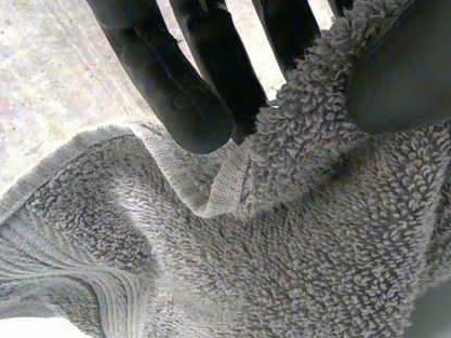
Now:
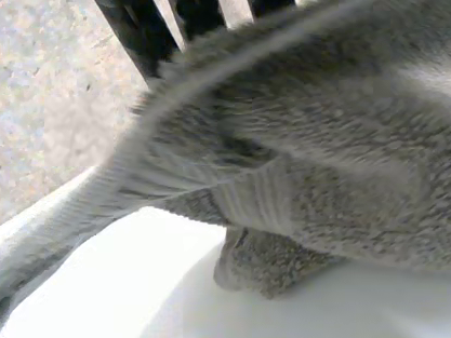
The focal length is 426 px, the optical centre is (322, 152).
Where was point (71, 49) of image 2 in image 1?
[0, 159]
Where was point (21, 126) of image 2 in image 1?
out of view
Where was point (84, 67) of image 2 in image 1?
[14, 176]
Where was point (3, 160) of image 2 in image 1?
out of view
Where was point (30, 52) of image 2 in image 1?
out of view
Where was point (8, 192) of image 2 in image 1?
out of view
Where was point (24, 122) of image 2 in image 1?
out of view
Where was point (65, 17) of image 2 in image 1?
out of view
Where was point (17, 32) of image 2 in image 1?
out of view
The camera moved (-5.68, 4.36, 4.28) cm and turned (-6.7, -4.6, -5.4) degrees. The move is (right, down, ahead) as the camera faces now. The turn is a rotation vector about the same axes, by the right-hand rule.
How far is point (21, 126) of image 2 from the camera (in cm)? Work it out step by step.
Match in image 1: out of view, so can't triangulate
Estimated depth ≈ 58.4 cm
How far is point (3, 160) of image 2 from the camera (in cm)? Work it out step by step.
Match in image 1: out of view, so can't triangulate
Estimated depth ≈ 58.2 cm
